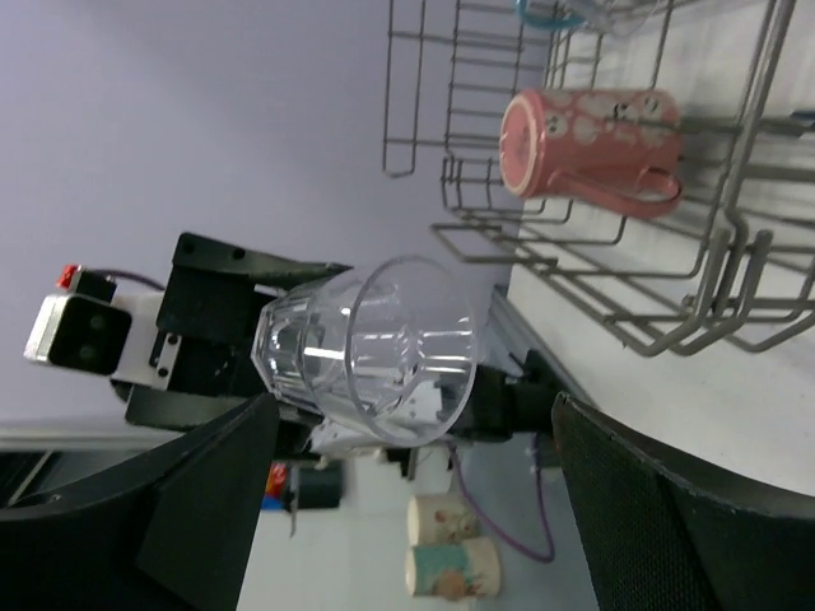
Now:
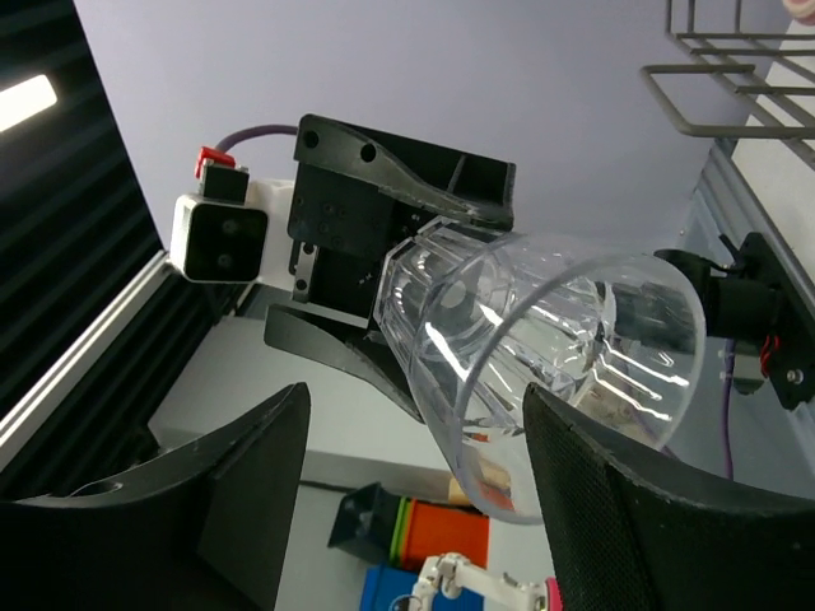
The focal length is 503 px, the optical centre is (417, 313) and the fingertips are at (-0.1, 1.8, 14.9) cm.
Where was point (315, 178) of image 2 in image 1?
[186, 279]
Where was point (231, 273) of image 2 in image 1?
[90, 364]
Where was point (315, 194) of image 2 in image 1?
[184, 292]
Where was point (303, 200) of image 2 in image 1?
[173, 297]
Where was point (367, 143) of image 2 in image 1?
[238, 247]
